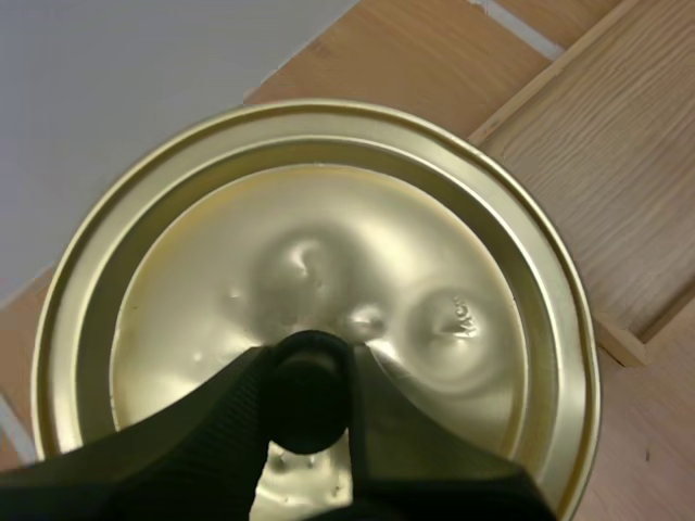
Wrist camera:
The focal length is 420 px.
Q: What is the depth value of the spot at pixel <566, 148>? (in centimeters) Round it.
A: 27
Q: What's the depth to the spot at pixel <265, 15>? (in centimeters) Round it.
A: 33
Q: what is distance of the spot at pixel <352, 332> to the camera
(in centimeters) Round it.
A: 14
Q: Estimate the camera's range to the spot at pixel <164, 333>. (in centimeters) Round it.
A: 14
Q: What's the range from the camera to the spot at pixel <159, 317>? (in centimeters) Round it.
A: 14
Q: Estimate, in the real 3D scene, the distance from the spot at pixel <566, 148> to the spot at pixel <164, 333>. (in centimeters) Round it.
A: 25
